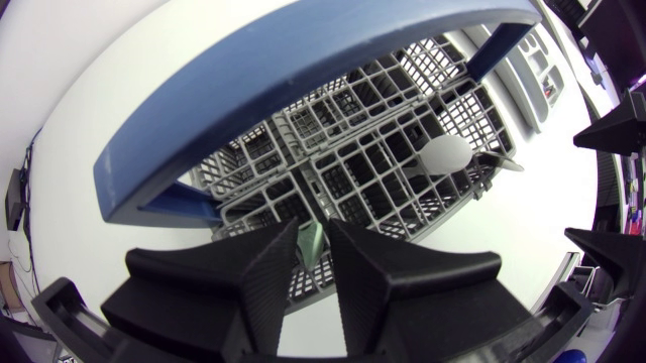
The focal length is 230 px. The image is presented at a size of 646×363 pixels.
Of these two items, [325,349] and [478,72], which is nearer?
[478,72]

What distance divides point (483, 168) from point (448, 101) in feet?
0.182

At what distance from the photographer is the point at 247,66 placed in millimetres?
33

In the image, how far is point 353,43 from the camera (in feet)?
0.107

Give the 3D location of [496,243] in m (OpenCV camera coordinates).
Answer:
(0.253, 0.110, 0.228)

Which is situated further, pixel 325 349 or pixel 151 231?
pixel 151 231

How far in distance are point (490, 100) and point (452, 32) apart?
0.259m

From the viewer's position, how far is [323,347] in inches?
8.13

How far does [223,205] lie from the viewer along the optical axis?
4.75 inches

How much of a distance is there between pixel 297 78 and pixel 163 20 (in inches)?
18.60

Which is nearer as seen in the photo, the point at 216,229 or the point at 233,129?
the point at 233,129

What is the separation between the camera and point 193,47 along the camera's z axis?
28.4 cm

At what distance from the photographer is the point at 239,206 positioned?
12.6 cm

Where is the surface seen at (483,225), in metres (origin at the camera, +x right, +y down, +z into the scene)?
(0.226, 0.081, 0.234)

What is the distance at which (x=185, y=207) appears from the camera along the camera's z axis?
0.275ft

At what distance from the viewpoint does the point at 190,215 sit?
0.083 m

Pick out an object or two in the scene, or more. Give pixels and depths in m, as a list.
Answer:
- spoon (447, 154): 0.110 m

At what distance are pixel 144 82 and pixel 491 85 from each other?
561mm
